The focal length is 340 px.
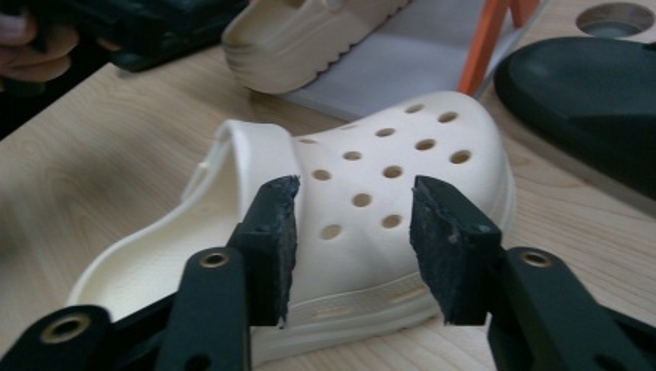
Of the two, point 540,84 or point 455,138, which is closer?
point 455,138

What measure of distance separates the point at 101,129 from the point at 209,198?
0.970 feet

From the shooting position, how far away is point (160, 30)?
17.5 cm

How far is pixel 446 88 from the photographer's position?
0.258 meters

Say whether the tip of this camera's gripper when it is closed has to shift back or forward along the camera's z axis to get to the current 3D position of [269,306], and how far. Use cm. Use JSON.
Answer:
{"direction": "back", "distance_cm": 3.7}

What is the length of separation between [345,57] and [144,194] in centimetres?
22.5

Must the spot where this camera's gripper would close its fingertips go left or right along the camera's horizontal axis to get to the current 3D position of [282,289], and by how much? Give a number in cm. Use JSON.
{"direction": "left", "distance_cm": 1.9}

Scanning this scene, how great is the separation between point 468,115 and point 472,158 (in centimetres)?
2.5

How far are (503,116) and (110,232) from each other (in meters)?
0.326

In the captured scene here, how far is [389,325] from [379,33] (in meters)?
0.276

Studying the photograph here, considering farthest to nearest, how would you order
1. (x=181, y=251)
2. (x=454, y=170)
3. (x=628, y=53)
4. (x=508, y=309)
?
(x=628, y=53) > (x=181, y=251) > (x=454, y=170) > (x=508, y=309)

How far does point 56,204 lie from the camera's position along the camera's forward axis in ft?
1.078

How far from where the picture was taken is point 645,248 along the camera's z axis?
0.168m

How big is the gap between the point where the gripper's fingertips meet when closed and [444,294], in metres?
0.043

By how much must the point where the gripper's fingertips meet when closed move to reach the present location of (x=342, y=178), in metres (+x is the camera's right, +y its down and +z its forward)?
(-0.002, -0.010, 0.044)

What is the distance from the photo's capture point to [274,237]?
0.073 metres

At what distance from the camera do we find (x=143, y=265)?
0.605 ft

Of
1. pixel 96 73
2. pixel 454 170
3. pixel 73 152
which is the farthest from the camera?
pixel 96 73

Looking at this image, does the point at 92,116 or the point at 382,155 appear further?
the point at 92,116

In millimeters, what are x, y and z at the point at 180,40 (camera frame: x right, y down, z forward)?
(-184, -180, 418)

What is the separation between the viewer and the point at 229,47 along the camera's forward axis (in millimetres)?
285

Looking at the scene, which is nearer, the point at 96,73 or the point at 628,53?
the point at 628,53

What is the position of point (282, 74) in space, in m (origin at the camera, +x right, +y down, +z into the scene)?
(-0.038, -0.094, 0.286)

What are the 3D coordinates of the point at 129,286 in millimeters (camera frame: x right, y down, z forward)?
(-108, 55, 182)

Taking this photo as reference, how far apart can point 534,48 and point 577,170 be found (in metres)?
0.091

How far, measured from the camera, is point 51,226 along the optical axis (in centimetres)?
31.1

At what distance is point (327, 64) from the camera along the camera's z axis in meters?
0.306
